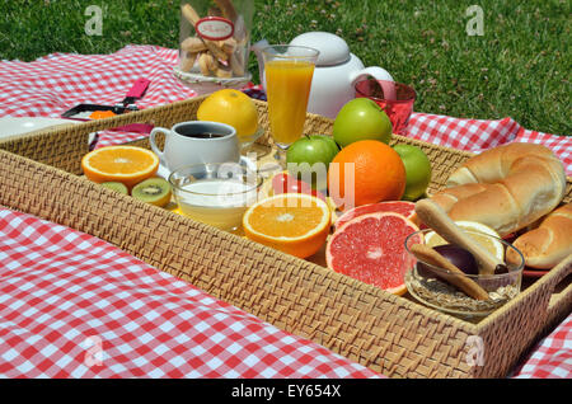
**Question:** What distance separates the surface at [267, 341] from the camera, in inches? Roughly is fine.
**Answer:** about 42 inches

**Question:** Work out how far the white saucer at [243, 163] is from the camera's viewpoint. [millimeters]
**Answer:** about 1423 millimeters

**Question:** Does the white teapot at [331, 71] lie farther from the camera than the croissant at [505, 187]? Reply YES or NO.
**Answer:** YES

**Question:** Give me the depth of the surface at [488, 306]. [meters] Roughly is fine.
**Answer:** about 1.04 meters

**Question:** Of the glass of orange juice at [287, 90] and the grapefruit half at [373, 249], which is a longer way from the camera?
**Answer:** the glass of orange juice

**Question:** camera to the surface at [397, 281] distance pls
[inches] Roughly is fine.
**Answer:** about 44 inches

